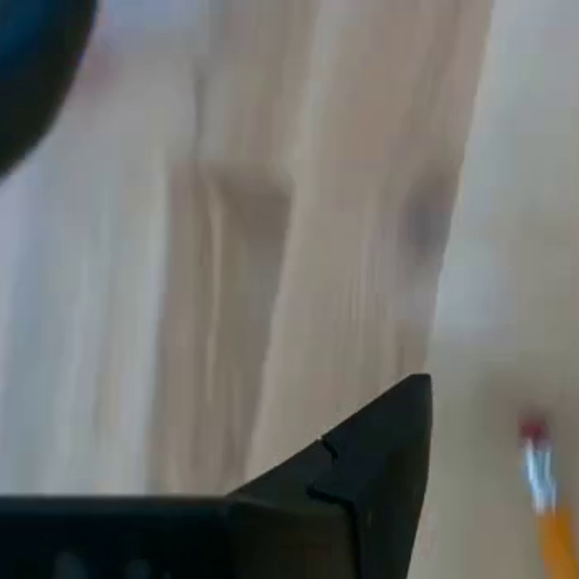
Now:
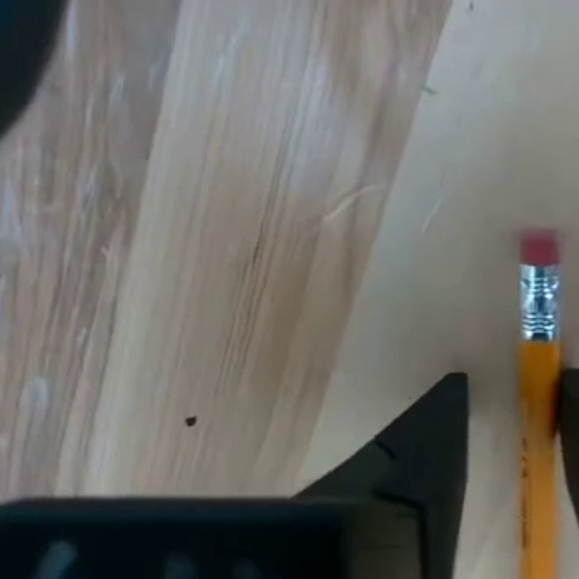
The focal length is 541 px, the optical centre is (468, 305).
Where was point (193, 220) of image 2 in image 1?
hidden
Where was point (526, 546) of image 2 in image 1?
out of view
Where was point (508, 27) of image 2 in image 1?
[462, 330]
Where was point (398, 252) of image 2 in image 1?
hidden
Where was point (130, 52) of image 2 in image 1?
[244, 378]
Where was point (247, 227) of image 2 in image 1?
hidden
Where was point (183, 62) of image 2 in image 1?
[273, 379]
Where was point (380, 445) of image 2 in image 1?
on the gripper
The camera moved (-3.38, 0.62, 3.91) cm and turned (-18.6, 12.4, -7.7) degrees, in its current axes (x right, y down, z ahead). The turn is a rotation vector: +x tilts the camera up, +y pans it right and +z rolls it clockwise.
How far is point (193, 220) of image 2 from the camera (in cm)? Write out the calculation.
In image 1: hidden, so can't triangulate
Depth by eye ~ 9.7 cm
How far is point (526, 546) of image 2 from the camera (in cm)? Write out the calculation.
In image 1: out of view, so can't triangulate
Depth by eye ~ 11.3 cm
